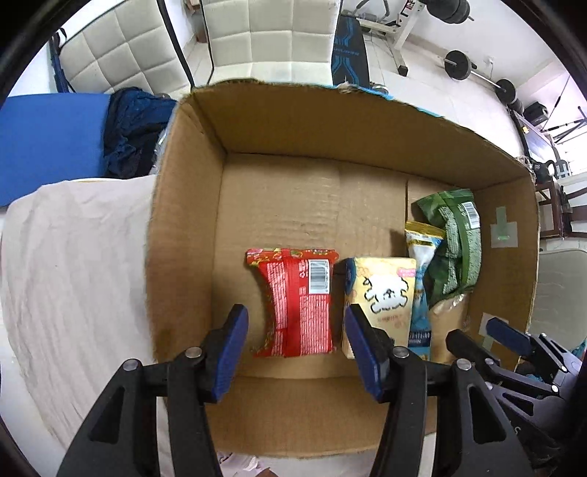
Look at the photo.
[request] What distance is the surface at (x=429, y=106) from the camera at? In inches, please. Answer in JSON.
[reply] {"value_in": 41}
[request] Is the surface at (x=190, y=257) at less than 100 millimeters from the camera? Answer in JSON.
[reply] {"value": false}
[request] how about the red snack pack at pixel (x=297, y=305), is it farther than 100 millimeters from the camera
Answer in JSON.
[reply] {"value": true}
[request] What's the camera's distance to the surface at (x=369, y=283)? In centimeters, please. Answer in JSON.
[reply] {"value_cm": 18}
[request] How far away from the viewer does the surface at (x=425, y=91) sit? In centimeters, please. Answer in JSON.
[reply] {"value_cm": 104}
